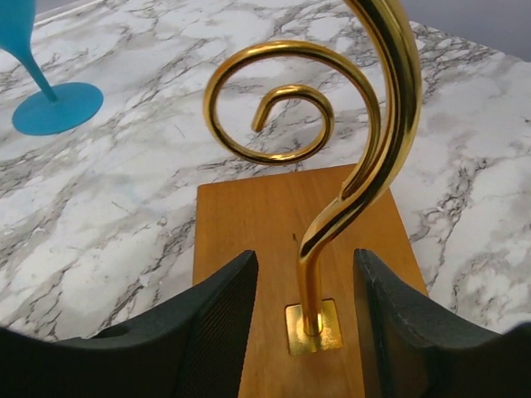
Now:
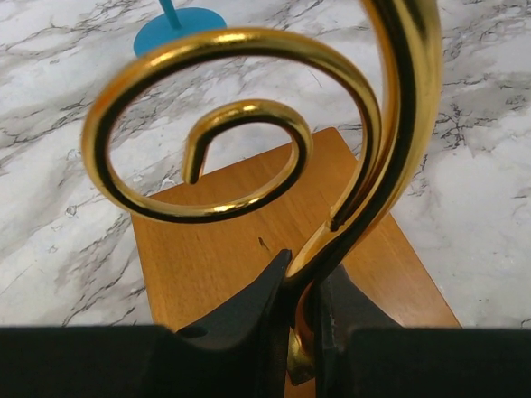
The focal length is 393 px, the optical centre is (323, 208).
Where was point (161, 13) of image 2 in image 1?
[38, 90]
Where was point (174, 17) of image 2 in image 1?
[50, 91]
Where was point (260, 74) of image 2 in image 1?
[131, 132]
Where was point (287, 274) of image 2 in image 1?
on the gripper
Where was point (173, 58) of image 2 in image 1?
moved
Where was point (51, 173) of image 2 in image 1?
out of view
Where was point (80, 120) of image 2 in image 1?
out of view
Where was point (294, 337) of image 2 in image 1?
moved
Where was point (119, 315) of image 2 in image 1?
out of view
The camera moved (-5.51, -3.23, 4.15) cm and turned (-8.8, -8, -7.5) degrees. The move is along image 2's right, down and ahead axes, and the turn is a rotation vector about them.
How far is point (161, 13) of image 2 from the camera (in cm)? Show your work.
Match in image 1: (38, 90)
Lens distortion: small
Corrected for the turn = (38, 90) rotated by (8.8, 8, 7.5) degrees = (120, 1)
Disparity in x = 120 - 161 = -41 px
Pixels from centre = 120 - 323 = -203 px
Depth = (focal length · move right - pixels from centre · move ahead) / disparity = (393 · (-5.51) - (-203) · 4.15) / (-41) = (-2165.43 - (-842.45)) / (-41) = -1322.98 / (-41) = 32.3 cm
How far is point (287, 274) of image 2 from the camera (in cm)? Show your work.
Match in image 1: it moves with the camera, so can't triangulate
Depth ≈ 11.6 cm
